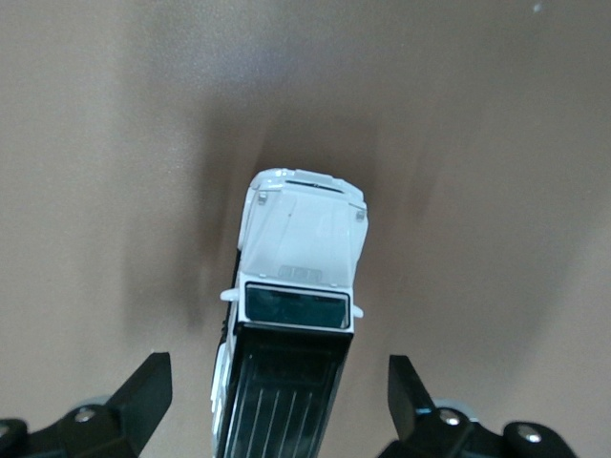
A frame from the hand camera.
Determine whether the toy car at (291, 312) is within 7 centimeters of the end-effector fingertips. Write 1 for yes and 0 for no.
1
